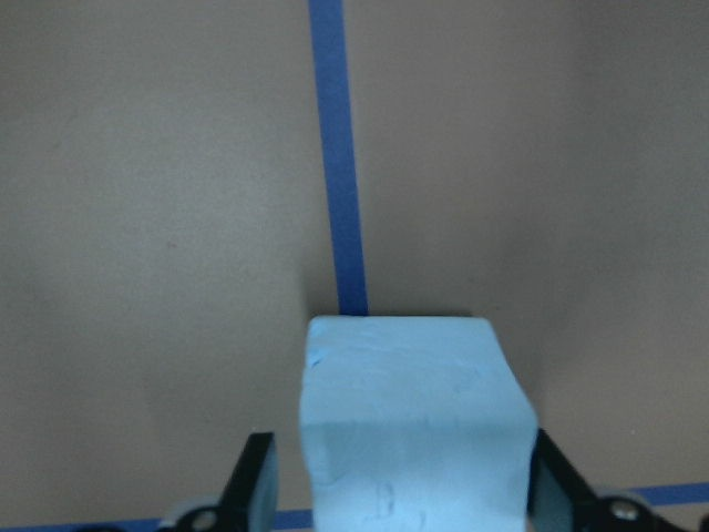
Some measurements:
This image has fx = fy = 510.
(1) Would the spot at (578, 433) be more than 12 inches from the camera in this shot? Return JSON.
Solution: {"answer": false}
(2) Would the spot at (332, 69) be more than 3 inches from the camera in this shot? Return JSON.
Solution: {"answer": true}
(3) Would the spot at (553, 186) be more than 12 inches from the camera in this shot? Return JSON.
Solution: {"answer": false}
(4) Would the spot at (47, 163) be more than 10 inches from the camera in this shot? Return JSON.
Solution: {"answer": false}
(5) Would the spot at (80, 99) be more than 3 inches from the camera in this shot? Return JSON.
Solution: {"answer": true}
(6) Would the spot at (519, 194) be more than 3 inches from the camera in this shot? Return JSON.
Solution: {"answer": true}
